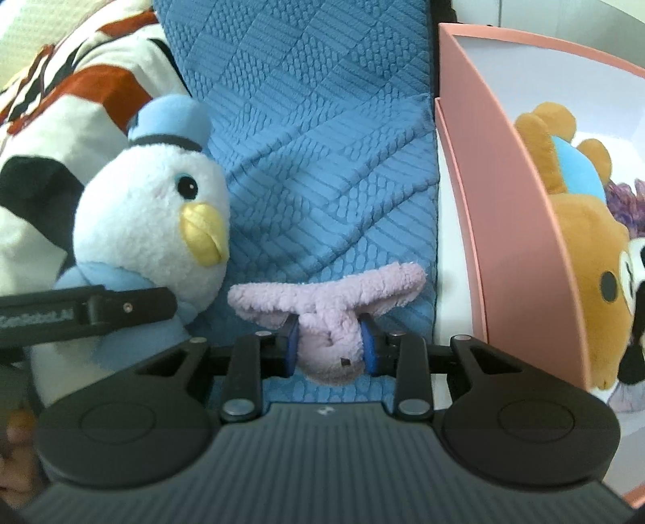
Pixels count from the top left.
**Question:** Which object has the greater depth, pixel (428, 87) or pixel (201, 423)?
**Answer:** Pixel (428, 87).

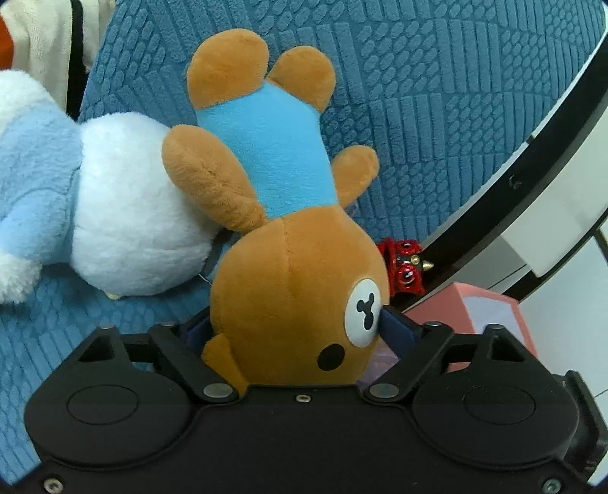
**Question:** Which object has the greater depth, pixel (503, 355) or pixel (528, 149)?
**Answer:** Pixel (528, 149).

